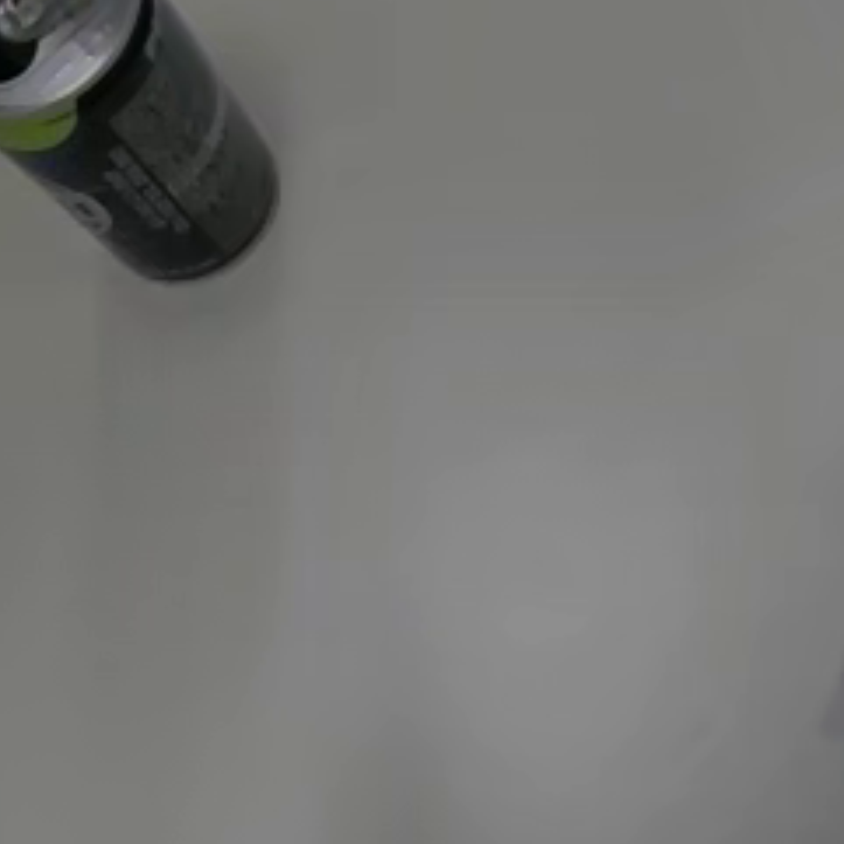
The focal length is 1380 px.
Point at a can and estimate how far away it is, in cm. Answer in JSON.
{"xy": [61, 43], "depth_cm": 28.8}
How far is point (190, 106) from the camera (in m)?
0.316
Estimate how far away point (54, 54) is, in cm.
28.8
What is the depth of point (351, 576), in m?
0.347
